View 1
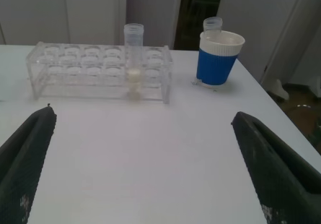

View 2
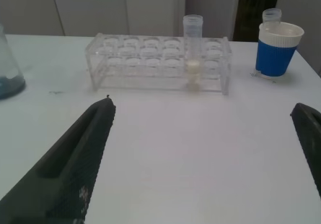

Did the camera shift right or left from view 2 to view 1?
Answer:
right
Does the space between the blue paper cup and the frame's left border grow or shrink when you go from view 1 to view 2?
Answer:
grow
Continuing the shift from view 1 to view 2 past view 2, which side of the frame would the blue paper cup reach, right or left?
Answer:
right
